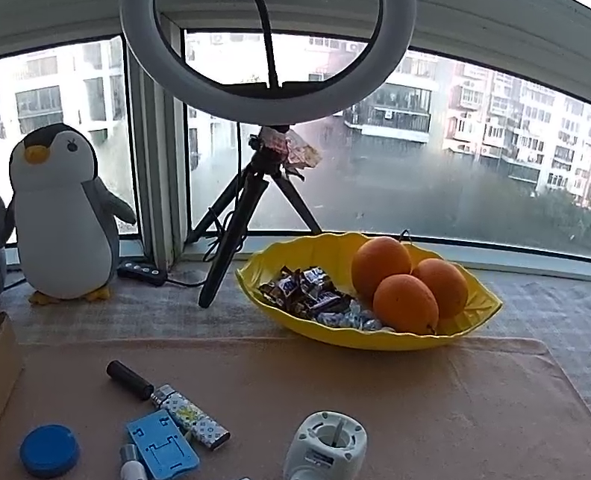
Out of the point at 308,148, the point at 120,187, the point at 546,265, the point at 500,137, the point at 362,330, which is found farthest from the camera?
the point at 546,265

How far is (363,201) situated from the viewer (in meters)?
0.674

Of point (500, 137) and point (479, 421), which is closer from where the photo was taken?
point (479, 421)

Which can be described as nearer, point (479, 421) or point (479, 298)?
point (479, 421)

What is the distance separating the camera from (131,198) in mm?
603

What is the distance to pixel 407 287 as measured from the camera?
0.480 meters

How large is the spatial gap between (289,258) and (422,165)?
25.7 centimetres

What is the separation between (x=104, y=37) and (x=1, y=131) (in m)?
0.186

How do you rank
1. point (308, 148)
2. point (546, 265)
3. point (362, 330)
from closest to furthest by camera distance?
point (362, 330) → point (308, 148) → point (546, 265)

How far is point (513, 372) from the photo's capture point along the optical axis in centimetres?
47.4

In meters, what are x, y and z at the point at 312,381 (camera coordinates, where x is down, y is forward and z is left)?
(0.133, 0.425, -0.017)

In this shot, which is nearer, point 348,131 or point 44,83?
point 44,83

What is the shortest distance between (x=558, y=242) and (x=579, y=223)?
6.0 cm

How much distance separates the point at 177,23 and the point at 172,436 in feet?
1.475

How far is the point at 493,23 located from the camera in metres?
0.514

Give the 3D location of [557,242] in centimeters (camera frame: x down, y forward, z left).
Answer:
(-2.9, 75.7, -48.1)

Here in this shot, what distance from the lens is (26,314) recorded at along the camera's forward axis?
489 mm

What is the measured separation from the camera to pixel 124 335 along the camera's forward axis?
1.527 feet

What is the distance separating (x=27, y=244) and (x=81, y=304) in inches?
3.99

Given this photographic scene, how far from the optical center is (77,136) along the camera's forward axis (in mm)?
473

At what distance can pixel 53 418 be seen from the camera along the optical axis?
34.5 centimetres

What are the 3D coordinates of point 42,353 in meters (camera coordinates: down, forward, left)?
(0.109, 0.422, 0.264)

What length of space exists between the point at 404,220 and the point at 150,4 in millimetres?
475
